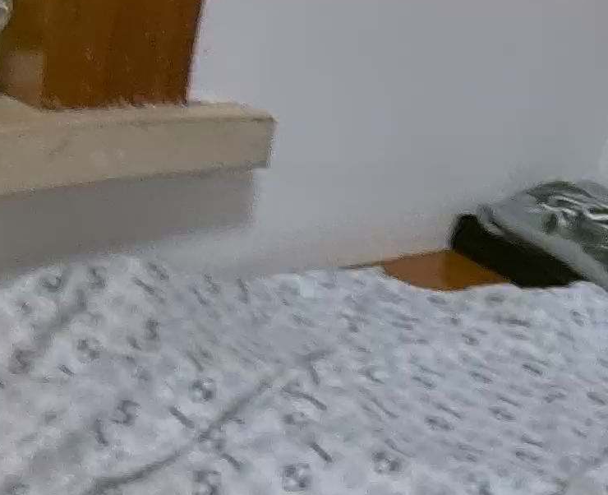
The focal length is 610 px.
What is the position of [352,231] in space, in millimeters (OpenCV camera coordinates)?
(34, -11, 437)

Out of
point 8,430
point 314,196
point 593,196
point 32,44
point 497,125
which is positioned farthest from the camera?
point 593,196

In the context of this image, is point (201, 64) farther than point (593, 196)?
No

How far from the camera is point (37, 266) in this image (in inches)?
11.06

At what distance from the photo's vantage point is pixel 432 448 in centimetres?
24.2

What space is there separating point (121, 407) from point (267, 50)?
201 mm

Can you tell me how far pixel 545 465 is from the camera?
23.8cm

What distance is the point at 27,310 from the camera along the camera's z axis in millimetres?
247

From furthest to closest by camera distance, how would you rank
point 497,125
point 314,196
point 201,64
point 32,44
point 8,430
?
point 497,125
point 314,196
point 201,64
point 32,44
point 8,430

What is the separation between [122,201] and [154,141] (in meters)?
0.054

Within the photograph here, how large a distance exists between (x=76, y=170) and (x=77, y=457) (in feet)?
0.366

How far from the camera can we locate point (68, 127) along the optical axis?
0.232m

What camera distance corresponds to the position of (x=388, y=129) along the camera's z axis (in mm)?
421

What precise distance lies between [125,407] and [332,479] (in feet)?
0.278

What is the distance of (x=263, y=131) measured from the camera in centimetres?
30.3

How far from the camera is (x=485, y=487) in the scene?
8.61 inches

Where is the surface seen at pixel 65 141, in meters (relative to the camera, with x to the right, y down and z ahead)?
(-0.097, -0.045, 0.233)

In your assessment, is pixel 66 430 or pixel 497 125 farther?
pixel 497 125

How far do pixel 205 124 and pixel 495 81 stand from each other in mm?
302

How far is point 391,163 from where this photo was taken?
438mm

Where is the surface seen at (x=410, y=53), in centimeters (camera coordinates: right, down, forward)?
(6.7, -13.5, 40.6)

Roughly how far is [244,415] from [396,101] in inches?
10.14

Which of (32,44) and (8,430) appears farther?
(32,44)
